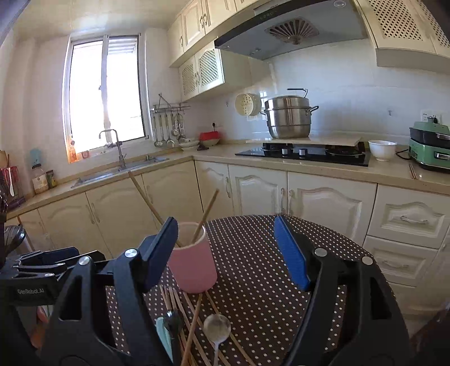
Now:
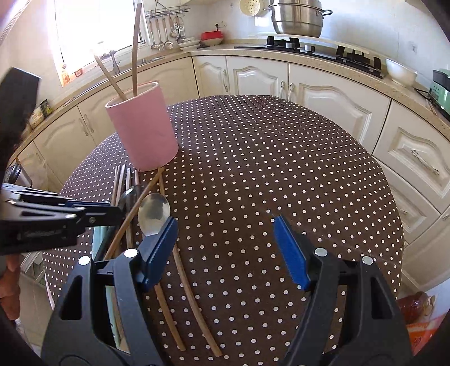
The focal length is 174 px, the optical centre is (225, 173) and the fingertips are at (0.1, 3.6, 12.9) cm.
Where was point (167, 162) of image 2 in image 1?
[211, 286]
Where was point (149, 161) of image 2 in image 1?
[198, 287]
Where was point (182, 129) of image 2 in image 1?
[215, 255]
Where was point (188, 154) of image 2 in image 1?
[227, 279]
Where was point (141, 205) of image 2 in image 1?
[199, 321]
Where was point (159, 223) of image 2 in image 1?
[223, 334]
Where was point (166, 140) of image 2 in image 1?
[211, 272]
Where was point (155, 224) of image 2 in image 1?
[219, 334]
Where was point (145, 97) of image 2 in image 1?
[199, 244]
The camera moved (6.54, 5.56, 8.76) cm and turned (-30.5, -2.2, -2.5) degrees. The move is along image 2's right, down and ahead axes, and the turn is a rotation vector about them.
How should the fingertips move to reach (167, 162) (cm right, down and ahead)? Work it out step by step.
Match in image 1: (211, 286)
Lens distortion: large, but it mostly cancels out here
With the camera's turn undone = (211, 286) rotated by (30.5, 2.2, 2.5) degrees = (217, 180)
Parallax in x = 217 - 167 = 50 px
Pixels from centre = 217 - 225 = -8 px
Depth = (focal length × move right - pixels from centre × move ahead) / parallax = (174 × 6.54 - (-8) × 8.76) / 50 = (1137.96 - (-70.08)) / 50 = 1208.04 / 50 = 24.2 cm
Right of the camera ≈ -8.4 cm
Down from the camera ≈ -1.6 cm
Offset = (right, down, depth) - fingertips = (-8.4, -1.6, 24.2) - (0.1, 3.6, 12.9) = (-8.5, -5.2, 11.3) cm
If I closed now, would that point be between the fingertips? no
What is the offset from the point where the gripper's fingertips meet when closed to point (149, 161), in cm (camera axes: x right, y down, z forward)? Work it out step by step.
Match in image 1: (198, 287)
Lens distortion: large, but it mostly cancels out here
With the camera's turn undone = (198, 287) rotated by (30.5, 2.2, 2.5) degrees = (206, 180)
Parallax in x = 206 - 149 = 57 px
Pixels from centre = 206 - 225 = -19 px
Depth = (focal length × move right - pixels from centre × move ahead) / parallax = (174 × 6.54 - (-19) × 8.76) / 57 = (1137.96 - (-166.44)) / 57 = 1304.4 / 57 = 22.9 cm
Right of the camera ≈ -10.8 cm
Down from the camera ≈ -1.7 cm
Offset = (right, down, depth) - fingertips = (-10.8, -1.7, 22.9) - (0.1, 3.6, 12.9) = (-10.9, -5.3, 10.0) cm
If I closed now, would that point be between the fingertips? no
